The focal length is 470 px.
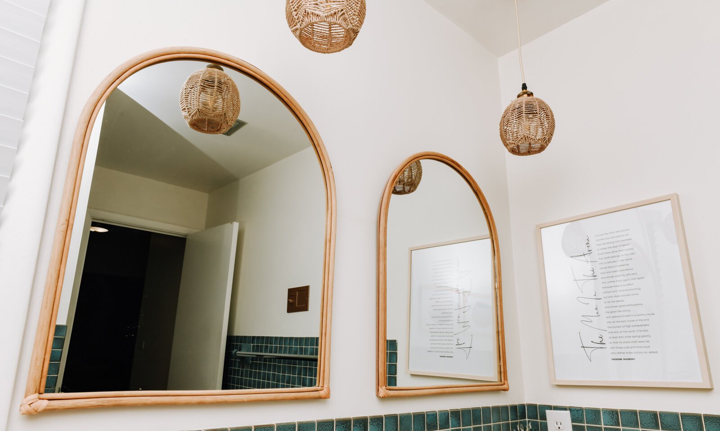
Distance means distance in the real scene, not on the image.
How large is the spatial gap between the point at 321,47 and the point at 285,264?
0.60 m

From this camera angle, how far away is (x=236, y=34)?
1.36 m

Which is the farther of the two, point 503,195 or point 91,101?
point 503,195

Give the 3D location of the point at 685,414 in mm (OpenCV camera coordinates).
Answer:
(1080, 658, 1553)

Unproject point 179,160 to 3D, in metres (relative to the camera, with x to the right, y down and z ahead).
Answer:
(-0.46, -0.14, 1.19)

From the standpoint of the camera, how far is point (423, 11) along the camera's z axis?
2061 mm

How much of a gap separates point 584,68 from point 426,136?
33.1 inches

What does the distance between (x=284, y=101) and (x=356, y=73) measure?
383 millimetres

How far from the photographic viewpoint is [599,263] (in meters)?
1.84

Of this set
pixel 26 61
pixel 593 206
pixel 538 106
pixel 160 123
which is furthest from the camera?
pixel 593 206

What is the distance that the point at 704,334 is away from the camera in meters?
1.56

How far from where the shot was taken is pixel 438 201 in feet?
5.97

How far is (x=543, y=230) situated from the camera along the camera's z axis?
2057 mm

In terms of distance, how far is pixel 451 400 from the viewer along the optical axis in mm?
1677

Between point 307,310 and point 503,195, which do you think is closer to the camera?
point 307,310

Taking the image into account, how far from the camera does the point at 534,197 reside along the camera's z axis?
2.13 metres

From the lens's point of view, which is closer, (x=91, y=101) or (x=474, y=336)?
(x=91, y=101)

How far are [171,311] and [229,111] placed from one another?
546mm

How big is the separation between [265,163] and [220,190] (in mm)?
162

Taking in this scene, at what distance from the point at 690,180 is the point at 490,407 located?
43.5 inches

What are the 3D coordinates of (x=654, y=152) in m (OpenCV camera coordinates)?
(1.13, -0.24, 1.79)

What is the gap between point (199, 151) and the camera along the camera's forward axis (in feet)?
4.02

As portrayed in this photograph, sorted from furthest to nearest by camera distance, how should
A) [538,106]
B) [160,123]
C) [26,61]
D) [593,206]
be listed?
[593,206] → [538,106] → [160,123] → [26,61]
